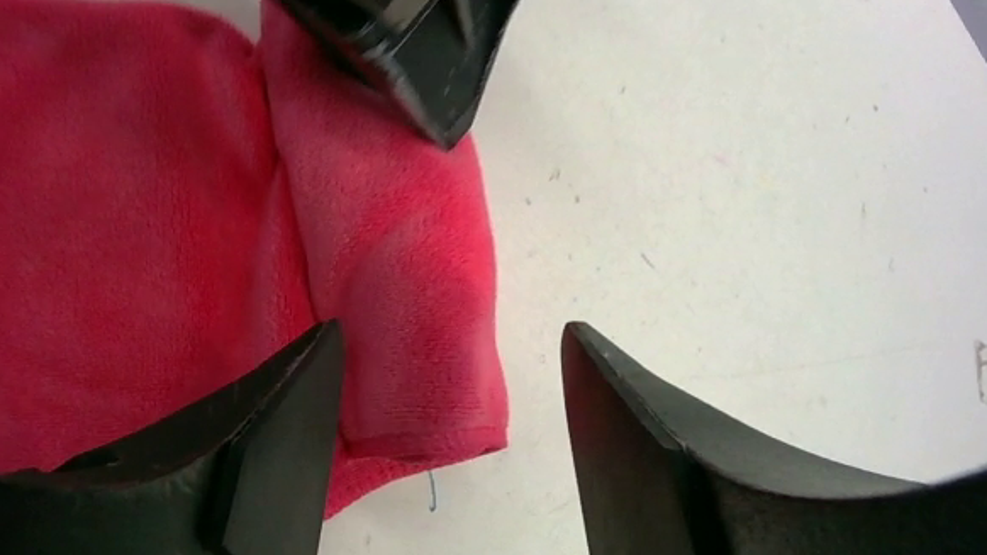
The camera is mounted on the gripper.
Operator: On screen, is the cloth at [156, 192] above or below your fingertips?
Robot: above
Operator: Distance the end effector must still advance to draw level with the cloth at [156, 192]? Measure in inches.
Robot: 1.9 in
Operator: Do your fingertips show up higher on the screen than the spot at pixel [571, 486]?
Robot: yes
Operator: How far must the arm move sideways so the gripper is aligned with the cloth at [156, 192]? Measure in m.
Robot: 0.081 m to the left
